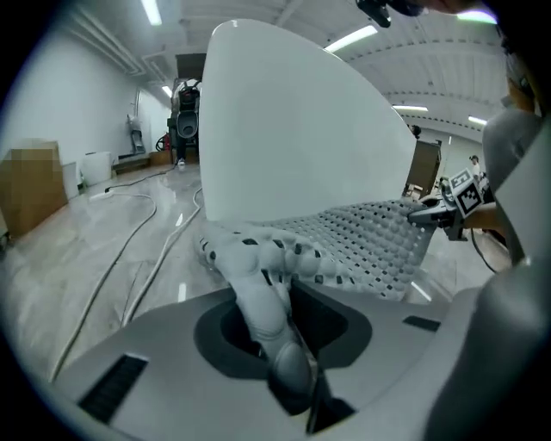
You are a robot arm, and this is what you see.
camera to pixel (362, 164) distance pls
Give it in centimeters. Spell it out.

Forty-seven centimetres

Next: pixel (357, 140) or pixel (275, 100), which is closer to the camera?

Pixel (275, 100)

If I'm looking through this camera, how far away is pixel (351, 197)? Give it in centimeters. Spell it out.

Fifty-three centimetres

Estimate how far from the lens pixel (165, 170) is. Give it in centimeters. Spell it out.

One hundred twenty-seven centimetres

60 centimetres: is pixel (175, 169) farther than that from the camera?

Yep

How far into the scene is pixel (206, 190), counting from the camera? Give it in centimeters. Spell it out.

Thirty-one centimetres

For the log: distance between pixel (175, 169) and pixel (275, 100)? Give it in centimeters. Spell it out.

One hundred seventy-two centimetres

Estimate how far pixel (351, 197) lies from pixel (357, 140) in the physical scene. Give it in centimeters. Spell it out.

Twenty-four centimetres

